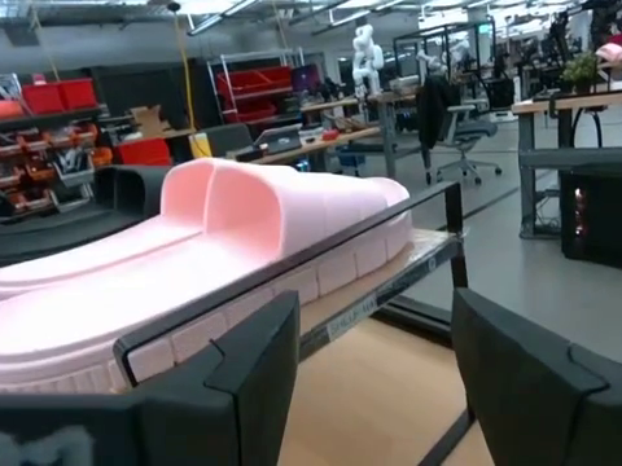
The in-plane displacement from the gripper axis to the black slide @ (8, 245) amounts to 273 millimeters to the left and 69 millimeters down.
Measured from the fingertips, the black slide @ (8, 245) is 353 millimeters away.
